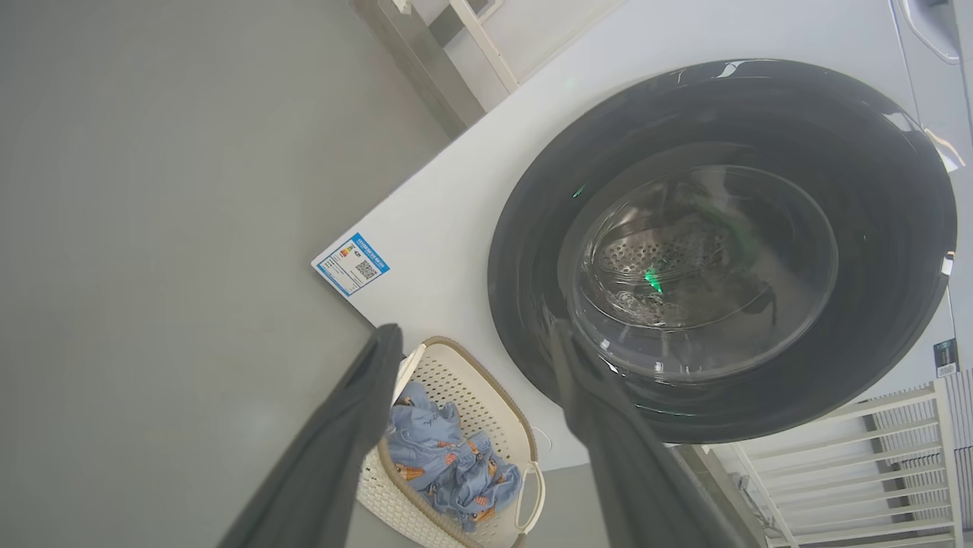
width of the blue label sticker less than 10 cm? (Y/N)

Y

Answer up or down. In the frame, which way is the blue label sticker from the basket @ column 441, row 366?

up

